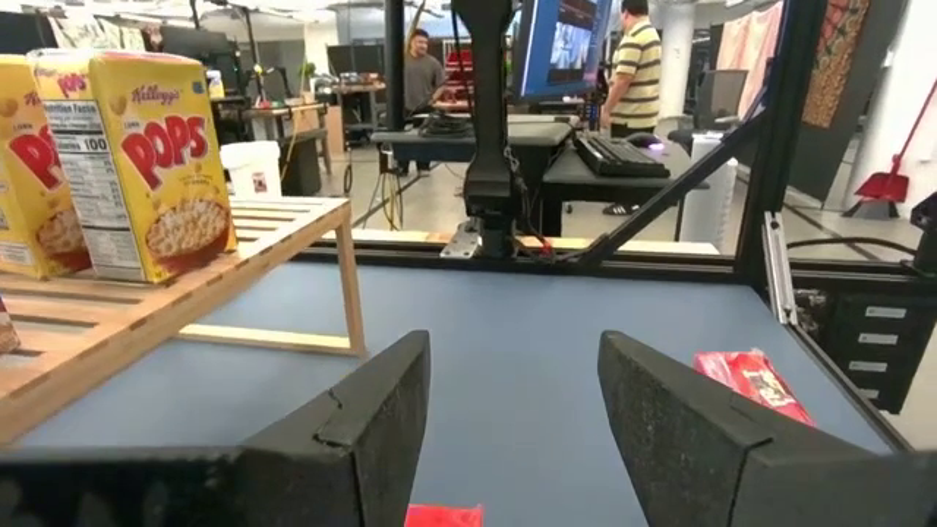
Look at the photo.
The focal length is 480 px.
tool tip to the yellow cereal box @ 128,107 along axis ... 15.9cm
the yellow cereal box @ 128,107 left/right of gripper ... Left
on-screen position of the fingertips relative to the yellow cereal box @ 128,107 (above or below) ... Below
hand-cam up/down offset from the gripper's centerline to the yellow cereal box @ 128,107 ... Up 5.1cm
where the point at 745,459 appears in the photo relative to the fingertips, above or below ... Below
